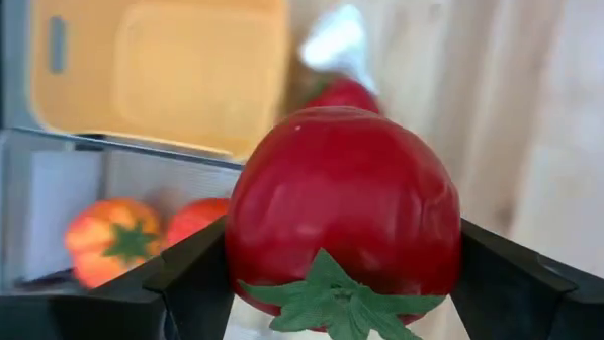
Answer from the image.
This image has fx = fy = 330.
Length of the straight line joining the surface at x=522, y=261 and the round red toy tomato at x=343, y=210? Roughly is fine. 0.04m
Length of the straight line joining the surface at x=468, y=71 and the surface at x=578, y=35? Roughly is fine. 0.08m
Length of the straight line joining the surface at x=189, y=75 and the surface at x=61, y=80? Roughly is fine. 0.11m
